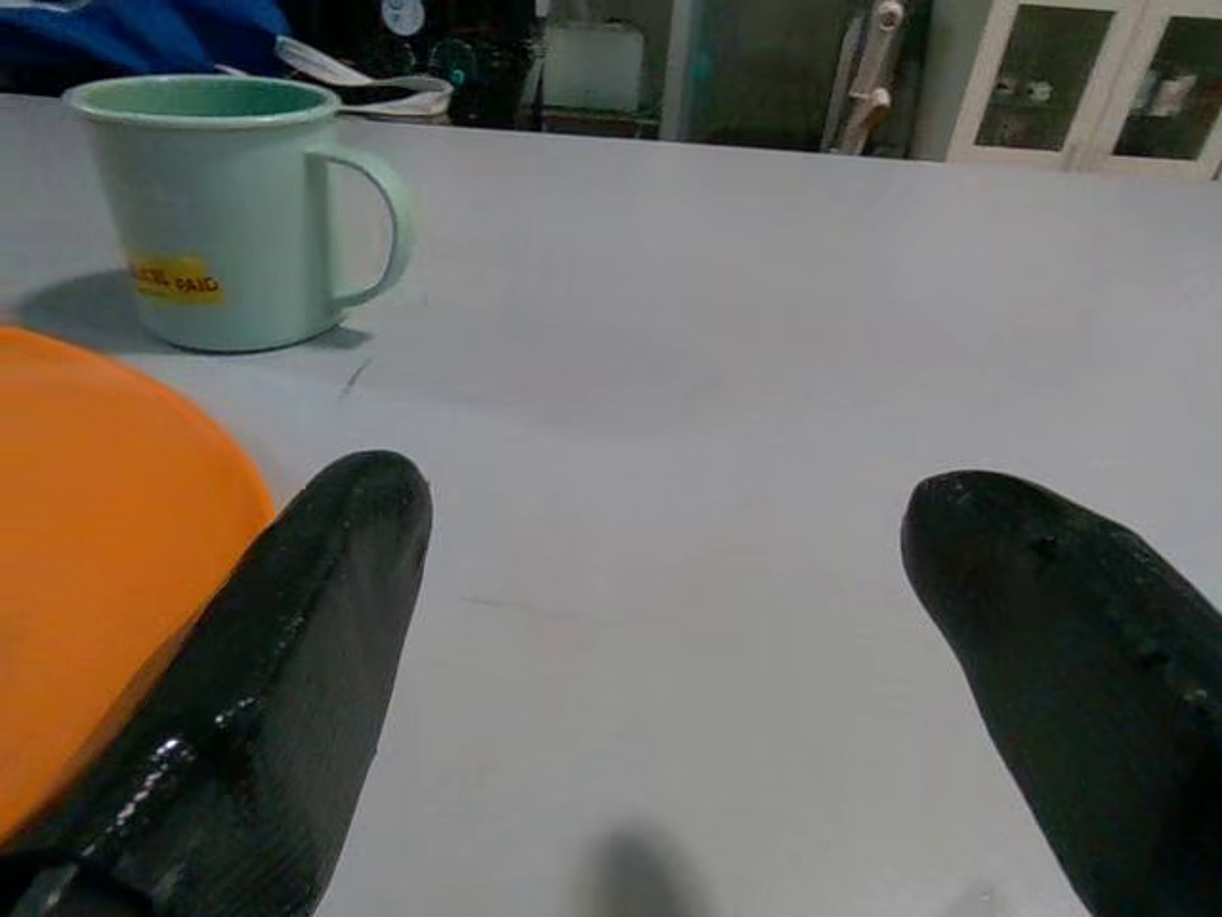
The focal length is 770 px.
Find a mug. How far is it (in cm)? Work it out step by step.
Pixel: (230, 211)
Opposite edges: (121, 238), (365, 152)
Size in pixels = √((365 - 121)² + (238 - 152)²) = 259 px
True size ≈ 8.6 cm
Distance from the camera = focal length × true size / size in pixels = 770 × 8.6 / 259 = 25.6 cm
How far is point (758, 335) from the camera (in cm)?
31.8
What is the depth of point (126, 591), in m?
0.168
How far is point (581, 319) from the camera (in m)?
0.318
